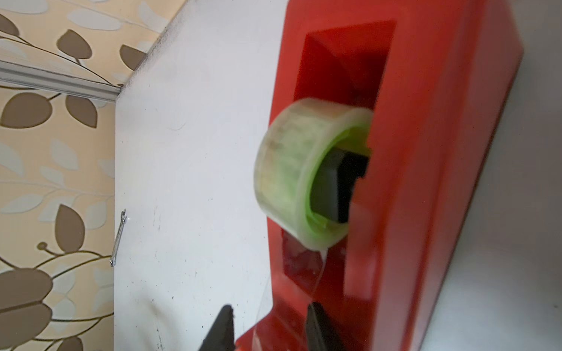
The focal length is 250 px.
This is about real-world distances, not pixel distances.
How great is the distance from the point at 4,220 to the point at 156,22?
1.726 feet

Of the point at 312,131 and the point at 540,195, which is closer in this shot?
the point at 312,131

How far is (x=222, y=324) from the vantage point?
8.1 centimetres

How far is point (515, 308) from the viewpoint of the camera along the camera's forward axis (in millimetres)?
100

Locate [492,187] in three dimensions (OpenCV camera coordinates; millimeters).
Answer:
(83, 5, 105)

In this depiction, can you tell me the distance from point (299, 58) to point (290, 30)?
11 millimetres

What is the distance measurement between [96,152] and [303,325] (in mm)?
737

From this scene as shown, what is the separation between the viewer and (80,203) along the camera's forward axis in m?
0.601

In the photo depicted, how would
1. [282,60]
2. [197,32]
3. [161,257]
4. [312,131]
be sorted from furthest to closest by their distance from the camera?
[161,257]
[197,32]
[282,60]
[312,131]

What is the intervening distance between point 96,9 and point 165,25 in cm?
9.7

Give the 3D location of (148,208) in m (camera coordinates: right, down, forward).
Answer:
(-0.209, 0.049, 0.381)

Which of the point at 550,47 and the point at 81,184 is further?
the point at 81,184

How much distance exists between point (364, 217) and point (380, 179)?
10 millimetres

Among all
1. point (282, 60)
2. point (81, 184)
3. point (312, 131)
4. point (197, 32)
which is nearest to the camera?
point (312, 131)

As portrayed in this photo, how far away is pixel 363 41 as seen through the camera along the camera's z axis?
77 mm

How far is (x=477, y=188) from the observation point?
108mm

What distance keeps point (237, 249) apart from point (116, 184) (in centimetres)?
49.6

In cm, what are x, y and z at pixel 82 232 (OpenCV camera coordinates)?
(-50.7, 13.5, 60.1)

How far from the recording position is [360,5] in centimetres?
7.1

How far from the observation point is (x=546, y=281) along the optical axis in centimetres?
9.5

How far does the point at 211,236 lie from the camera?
247mm

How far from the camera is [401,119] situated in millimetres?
63

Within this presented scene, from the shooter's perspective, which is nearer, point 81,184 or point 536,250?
point 536,250
